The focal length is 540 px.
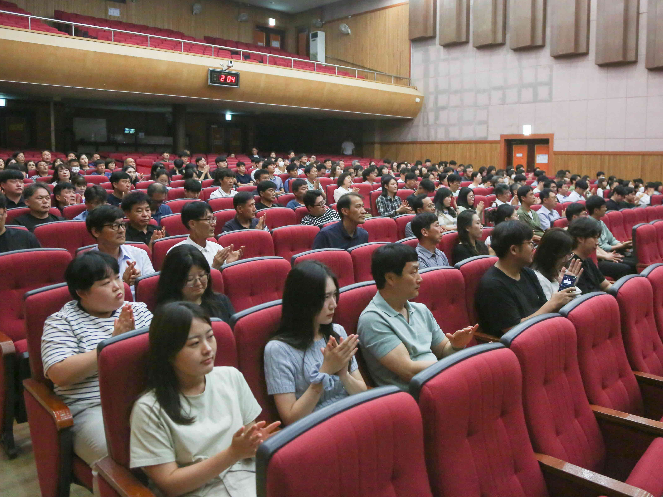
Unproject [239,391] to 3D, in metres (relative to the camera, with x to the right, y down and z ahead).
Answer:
(-0.29, 0.45, 1.71)

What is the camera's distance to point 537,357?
1809 mm

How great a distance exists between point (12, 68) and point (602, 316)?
10.7 meters

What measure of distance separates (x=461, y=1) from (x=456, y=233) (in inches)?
497

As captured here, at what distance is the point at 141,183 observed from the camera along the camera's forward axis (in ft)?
24.2

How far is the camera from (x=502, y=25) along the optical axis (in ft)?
45.7

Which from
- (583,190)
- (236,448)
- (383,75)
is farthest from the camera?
(383,75)

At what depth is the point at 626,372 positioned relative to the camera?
2.36m

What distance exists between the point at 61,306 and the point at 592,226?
9.82ft

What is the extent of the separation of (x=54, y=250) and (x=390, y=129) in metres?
15.8

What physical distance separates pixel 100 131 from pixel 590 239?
15154 millimetres

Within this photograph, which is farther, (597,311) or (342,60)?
(342,60)

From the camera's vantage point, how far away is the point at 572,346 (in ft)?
6.60

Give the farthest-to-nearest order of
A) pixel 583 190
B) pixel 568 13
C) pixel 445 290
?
pixel 568 13, pixel 583 190, pixel 445 290

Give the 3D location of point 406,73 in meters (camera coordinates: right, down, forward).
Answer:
(2.32, -5.43, 16.60)

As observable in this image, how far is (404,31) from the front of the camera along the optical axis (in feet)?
53.4

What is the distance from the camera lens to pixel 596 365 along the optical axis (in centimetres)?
217

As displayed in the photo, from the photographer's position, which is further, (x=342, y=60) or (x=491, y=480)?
(x=342, y=60)

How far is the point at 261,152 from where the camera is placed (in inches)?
741

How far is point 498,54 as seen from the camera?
47.1 ft

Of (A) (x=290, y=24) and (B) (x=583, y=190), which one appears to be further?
(A) (x=290, y=24)

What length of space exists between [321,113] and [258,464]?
15840mm

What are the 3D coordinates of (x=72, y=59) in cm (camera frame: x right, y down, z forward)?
(-487, -356, 1024)
